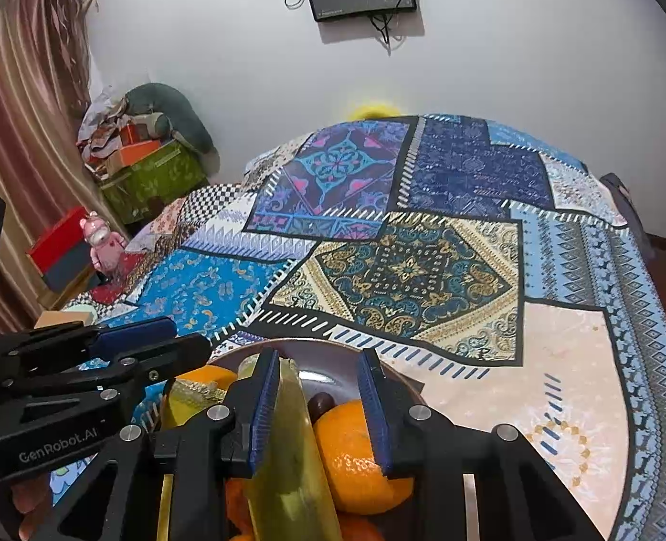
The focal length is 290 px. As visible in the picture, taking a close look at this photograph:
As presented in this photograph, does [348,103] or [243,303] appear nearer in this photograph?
[243,303]

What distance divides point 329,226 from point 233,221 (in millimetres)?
155

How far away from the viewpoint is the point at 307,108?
1179mm

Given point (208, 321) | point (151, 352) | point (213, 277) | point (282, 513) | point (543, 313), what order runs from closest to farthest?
point (282, 513), point (151, 352), point (543, 313), point (208, 321), point (213, 277)

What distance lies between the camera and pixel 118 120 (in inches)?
46.17

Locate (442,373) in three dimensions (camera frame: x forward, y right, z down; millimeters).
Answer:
(203, 84, 76)

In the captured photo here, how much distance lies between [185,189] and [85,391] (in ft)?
5.049

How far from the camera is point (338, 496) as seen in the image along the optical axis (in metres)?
0.106

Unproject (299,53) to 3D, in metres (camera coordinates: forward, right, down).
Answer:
(1.004, -0.127, -0.933)

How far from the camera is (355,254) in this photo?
32.2 centimetres

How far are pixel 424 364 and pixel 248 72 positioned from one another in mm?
1413

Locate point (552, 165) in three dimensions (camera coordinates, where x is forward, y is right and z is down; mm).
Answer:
(329, 327, -161)

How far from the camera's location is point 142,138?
114.4 centimetres

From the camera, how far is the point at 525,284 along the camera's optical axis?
0.242 meters

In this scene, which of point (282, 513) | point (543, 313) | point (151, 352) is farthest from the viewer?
point (543, 313)

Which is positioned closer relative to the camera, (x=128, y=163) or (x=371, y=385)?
(x=371, y=385)

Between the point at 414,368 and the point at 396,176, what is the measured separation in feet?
0.869

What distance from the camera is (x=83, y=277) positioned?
72.5 centimetres

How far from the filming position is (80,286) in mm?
712

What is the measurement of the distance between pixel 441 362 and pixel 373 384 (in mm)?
137

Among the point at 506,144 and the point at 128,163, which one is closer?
the point at 506,144

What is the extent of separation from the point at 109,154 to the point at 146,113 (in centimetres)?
28.6

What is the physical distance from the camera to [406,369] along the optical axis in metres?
0.205
